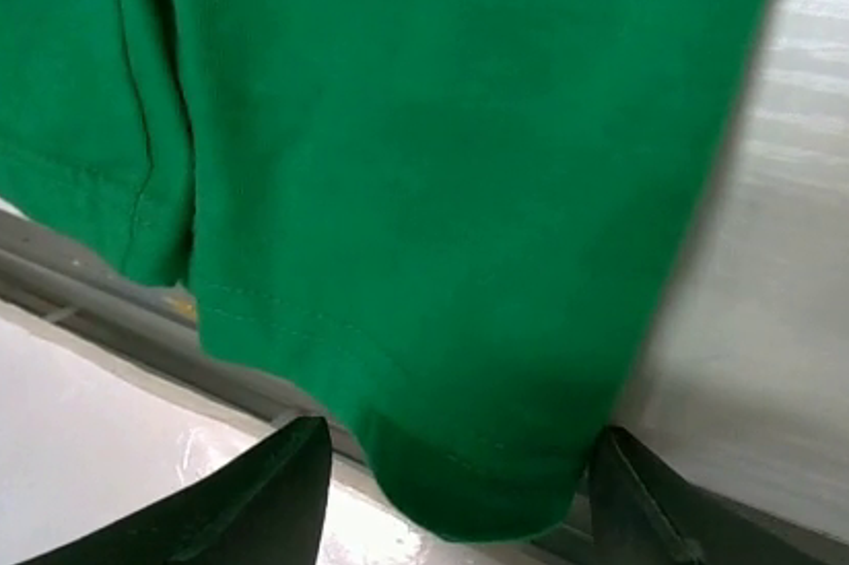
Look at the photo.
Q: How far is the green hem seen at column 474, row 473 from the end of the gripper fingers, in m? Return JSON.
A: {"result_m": 0.006}
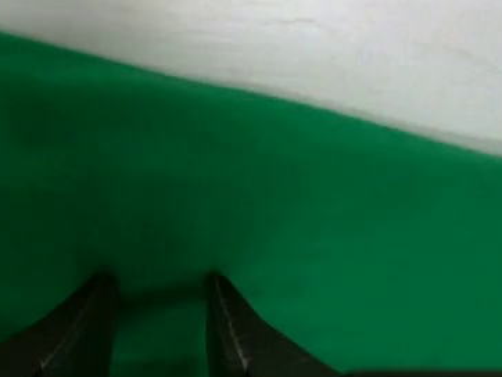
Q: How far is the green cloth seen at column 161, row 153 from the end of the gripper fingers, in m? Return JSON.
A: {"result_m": 0.039}
